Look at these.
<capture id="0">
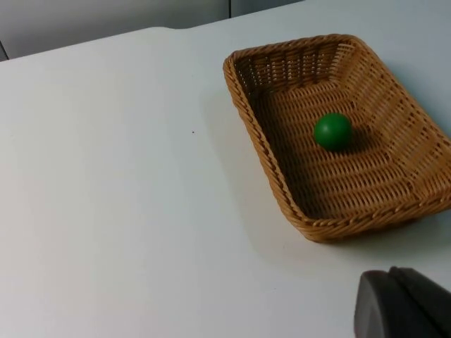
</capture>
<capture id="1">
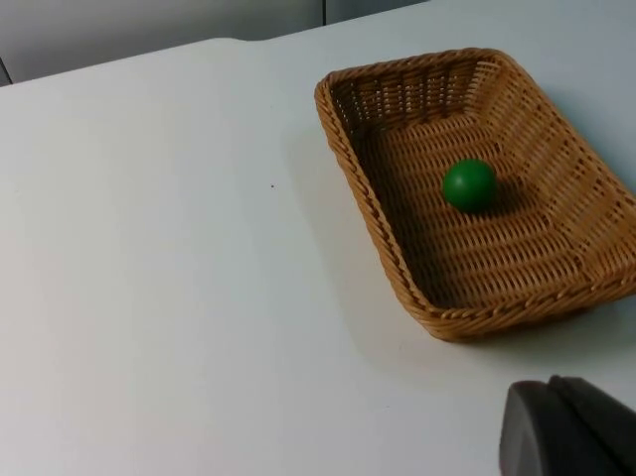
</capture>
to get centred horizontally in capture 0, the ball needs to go left.
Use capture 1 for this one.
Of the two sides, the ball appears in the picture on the right.
